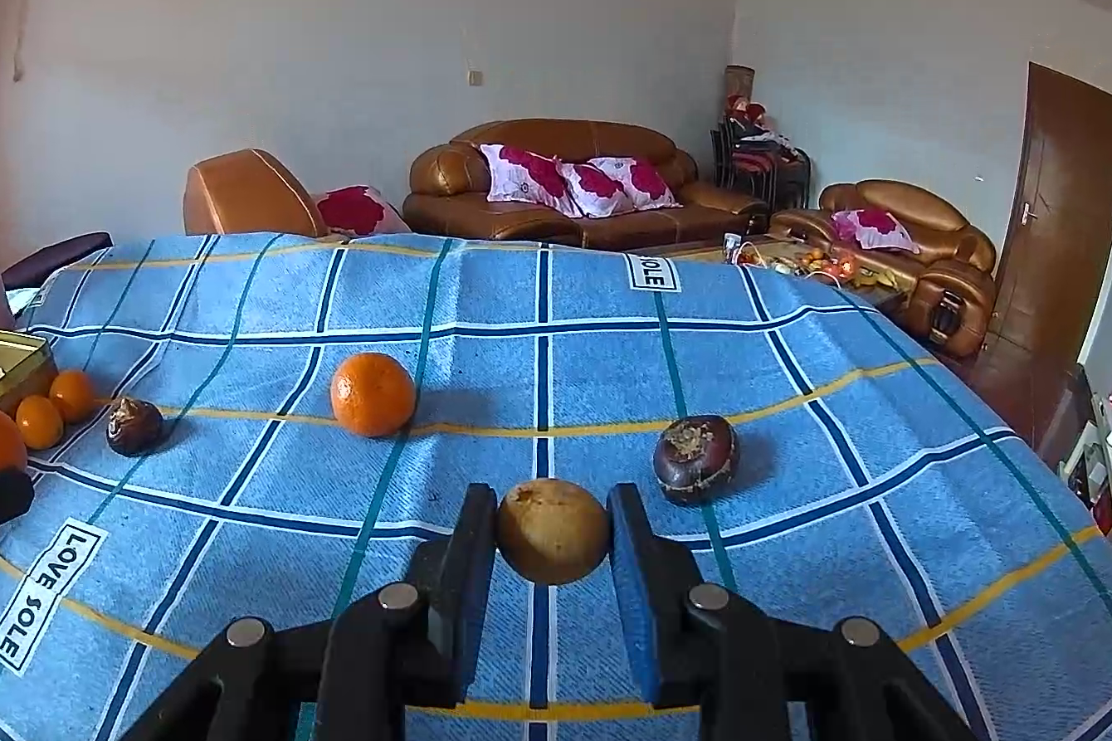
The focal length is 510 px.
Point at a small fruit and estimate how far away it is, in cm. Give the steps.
Position in the image: (554, 529)
Endpoints: (547, 584), (559, 478)
Size in the image = √((559 - 547)² + (584 - 478)²) = 107 px
Physical size ≈ 2.4 cm
Depth = focal length × physical size / size in the image = 510 × 2.4 / 107 = 11.4 cm
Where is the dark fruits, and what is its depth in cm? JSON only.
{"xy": [695, 457], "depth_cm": 22.3}
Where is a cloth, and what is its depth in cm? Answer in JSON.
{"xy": [707, 377], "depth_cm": 29.7}
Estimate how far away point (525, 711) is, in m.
0.14
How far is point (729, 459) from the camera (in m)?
0.22
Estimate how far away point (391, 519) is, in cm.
21.0
